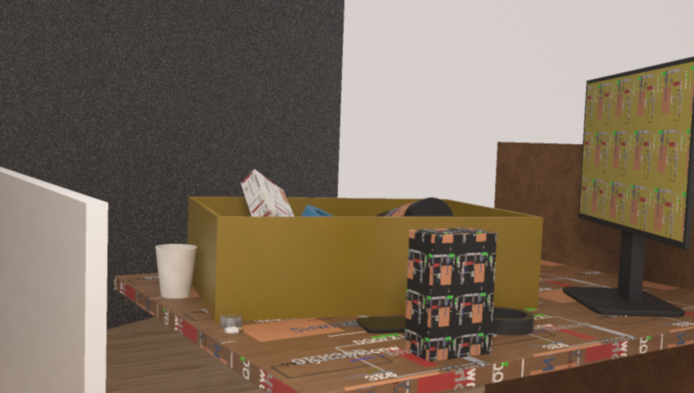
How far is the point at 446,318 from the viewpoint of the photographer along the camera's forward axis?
102.3cm

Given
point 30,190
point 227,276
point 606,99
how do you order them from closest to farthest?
point 30,190
point 227,276
point 606,99

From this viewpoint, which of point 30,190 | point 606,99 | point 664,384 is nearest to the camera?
point 30,190

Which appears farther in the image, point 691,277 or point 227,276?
point 691,277

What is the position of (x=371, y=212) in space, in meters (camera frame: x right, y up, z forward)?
(0.055, -0.036, 1.681)

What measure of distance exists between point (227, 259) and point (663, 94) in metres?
0.796

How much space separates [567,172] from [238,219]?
1.033m

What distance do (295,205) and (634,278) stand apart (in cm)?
70.9

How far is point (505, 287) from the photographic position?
135.7 cm

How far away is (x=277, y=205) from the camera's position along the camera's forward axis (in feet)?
4.653

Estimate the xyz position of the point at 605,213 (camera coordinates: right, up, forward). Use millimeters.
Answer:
(534, -35, 1532)

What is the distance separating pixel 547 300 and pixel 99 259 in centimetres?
99.0

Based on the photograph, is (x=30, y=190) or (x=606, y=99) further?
(x=606, y=99)

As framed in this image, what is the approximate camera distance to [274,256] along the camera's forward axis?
1.214 meters

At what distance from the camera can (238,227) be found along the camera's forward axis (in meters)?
1.191

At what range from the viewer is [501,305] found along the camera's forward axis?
1357 millimetres

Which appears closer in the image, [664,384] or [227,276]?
[227,276]

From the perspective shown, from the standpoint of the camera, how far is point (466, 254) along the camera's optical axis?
1.031 m

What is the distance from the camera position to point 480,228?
1331 mm

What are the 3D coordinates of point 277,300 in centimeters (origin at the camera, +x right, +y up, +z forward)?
(-11.4, -17.1, 122.2)

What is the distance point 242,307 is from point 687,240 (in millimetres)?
726

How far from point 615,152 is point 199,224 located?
83.4cm

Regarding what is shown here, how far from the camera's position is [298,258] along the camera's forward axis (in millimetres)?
1227
